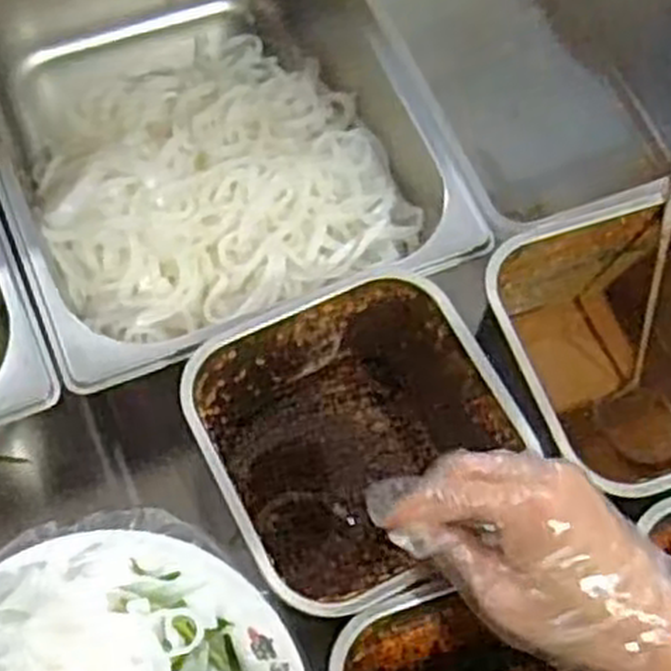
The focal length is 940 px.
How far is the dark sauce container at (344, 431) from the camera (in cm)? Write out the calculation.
Edge pixels: (227, 507), (496, 372)
Real size ≈ 17.0 cm
Apparent size = √((496 - 227)² + (507 - 372)²) = 301 px
Depth = focal length × real size / apparent size = 940 × 17.0 / 301 = 53.1 cm
